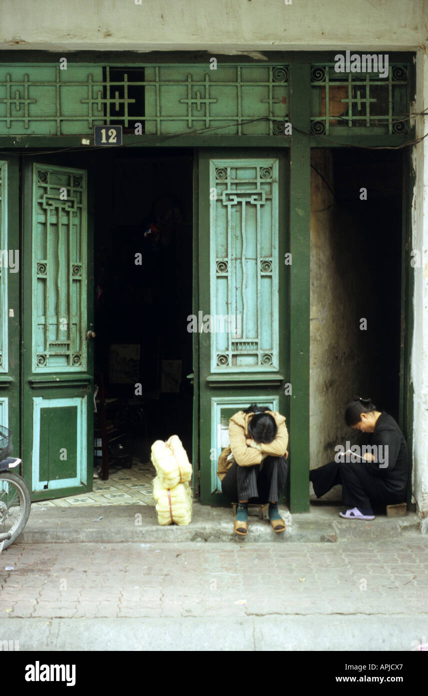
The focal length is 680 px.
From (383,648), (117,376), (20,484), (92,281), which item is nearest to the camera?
(383,648)

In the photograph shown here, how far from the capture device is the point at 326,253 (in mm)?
7480

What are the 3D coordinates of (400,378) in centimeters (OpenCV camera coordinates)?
(174, 29, 630)

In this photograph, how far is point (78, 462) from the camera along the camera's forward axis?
6.62 m

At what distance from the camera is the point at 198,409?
20.4ft

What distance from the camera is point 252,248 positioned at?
20.2 ft

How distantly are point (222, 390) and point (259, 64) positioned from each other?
9.55 ft

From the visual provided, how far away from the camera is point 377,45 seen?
594cm

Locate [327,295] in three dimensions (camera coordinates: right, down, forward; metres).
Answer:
(1.26, -0.59, 7.52)

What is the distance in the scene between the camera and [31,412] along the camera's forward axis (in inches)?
247

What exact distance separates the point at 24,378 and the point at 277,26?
3.84m

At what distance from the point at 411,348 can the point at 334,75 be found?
2539mm

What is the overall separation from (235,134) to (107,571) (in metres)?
3.82

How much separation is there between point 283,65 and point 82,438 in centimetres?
393

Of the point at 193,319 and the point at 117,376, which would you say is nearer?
the point at 193,319

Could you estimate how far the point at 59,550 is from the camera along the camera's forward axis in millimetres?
5531

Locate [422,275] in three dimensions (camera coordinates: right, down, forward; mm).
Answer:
(1815, -634, 5910)

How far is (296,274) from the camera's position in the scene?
609cm

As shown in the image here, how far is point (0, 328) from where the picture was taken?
614 cm

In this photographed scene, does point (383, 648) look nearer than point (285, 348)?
Yes

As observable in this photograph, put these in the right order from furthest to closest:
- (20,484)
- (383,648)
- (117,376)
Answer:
(117,376) → (20,484) → (383,648)

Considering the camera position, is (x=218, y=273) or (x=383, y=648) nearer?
(x=383, y=648)

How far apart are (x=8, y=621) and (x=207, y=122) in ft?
14.1
